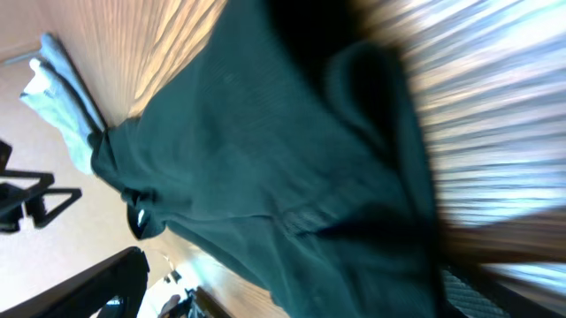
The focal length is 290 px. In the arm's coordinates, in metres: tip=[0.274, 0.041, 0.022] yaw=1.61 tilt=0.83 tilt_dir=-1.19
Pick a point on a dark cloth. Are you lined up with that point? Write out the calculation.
Dark cloth: pixel (266, 160)
Where the gripper would land, going straight down: (315, 232)
Error right in the picture ≈ -0.026 m
Error up in the picture ≈ 0.019 m
Picture right, in the arm's axes = (cos(yaw), sin(yaw)) = (cos(1.61), sin(1.61)) = (-0.039, 0.999)
Picture up, in the arm's axes = (-sin(yaw), cos(yaw)) = (-0.999, -0.039)
Move = error right × picture right + error up × picture up = -0.026 × (-0.039, 0.999) + 0.019 × (-0.999, -0.039) = (-0.018, -0.027) m
New position = tip + move = (0.274, 0.041) + (-0.018, -0.027) = (0.256, 0.014) m
Distance to move = √((-0.018)² + (-0.027)²) = 0.032 m
Lined up (within 0.02 m)? 0.032 ≥ 0.02, so no
